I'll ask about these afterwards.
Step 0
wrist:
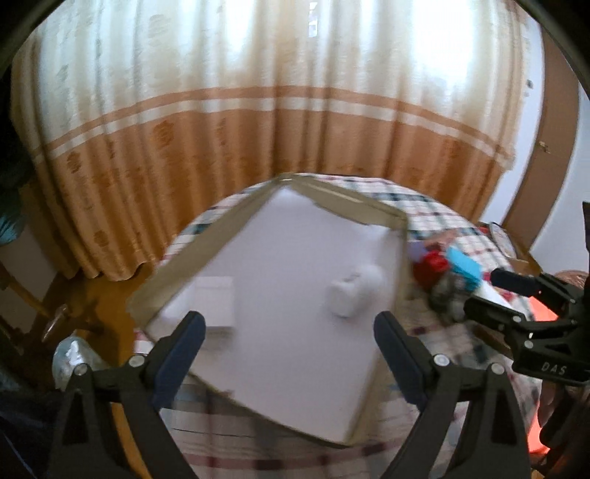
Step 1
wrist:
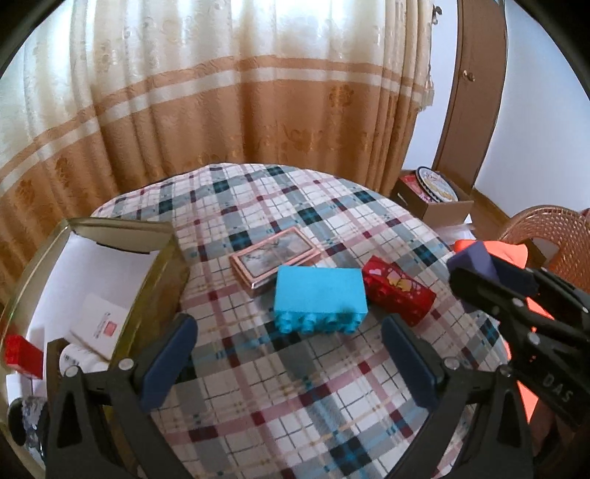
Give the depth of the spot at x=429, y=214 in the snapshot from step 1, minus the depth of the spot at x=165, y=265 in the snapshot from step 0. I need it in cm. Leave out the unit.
56.2
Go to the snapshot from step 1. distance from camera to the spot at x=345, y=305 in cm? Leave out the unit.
14.4
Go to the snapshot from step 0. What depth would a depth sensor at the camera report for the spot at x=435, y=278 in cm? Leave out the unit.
22.2
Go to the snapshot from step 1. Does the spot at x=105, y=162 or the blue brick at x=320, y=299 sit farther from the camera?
spot at x=105, y=162
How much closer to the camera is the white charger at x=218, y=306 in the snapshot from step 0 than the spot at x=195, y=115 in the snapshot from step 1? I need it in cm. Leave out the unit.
20.4
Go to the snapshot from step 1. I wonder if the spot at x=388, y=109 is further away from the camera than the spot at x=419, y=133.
no
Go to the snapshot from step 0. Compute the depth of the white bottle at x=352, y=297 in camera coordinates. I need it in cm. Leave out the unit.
18.3
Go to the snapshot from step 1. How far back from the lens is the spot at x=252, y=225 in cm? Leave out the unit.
24.2
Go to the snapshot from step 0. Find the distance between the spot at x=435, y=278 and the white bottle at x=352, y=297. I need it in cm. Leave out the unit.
12.4
